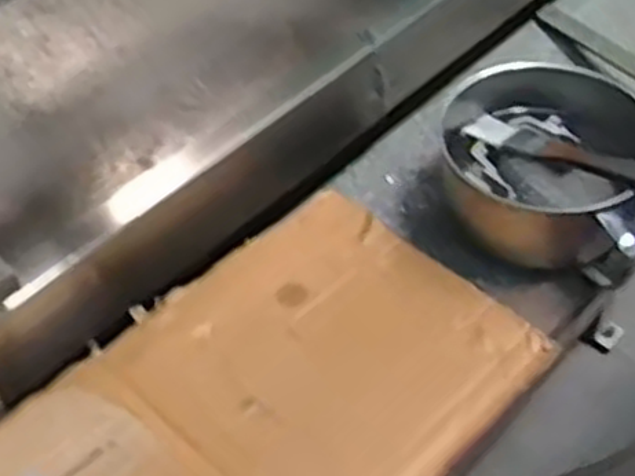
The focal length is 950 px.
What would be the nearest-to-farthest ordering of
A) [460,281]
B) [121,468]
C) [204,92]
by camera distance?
[121,468] < [460,281] < [204,92]

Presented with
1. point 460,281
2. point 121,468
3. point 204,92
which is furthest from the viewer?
point 204,92

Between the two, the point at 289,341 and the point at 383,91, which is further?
the point at 383,91

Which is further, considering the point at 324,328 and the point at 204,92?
the point at 204,92

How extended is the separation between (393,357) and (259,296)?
96 mm

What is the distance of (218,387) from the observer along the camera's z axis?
590 mm

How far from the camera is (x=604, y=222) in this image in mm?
580

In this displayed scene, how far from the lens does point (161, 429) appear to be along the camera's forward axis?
580mm

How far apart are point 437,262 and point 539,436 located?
0.929 m

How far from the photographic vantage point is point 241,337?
0.611 metres

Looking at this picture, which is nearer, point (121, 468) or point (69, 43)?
point (121, 468)

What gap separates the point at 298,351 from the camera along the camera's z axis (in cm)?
60.6

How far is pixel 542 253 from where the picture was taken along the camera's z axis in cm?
62.4

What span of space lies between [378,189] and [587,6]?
15.32 inches

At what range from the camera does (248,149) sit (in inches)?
26.94

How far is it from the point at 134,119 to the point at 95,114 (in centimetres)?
2.7

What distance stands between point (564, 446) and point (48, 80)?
41.90 inches

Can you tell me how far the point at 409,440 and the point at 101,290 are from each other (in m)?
0.225

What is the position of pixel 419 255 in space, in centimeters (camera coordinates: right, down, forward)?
(7.0, 1.2, 65.6)

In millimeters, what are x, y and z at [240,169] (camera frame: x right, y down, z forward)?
(-53, -48, 681)

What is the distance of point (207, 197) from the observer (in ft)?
2.181

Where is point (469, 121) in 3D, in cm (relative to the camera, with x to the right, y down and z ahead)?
(11.2, -8.6, 69.8)

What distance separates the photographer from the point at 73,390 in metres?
0.604
